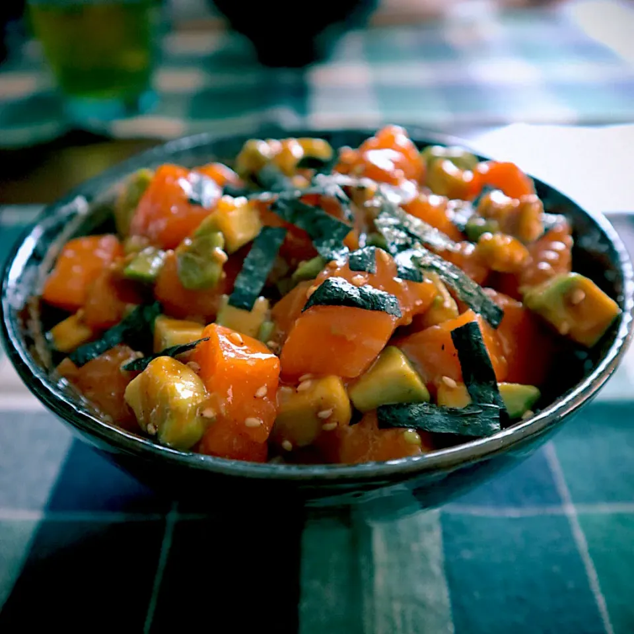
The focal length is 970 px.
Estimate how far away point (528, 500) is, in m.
0.260
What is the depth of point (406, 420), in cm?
21.9
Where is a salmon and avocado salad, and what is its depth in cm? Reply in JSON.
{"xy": [323, 304], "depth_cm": 22.6}
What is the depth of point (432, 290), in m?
0.239
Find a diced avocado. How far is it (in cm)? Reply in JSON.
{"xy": [573, 307], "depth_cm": 24.0}
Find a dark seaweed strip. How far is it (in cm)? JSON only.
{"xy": [441, 419], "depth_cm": 22.0}
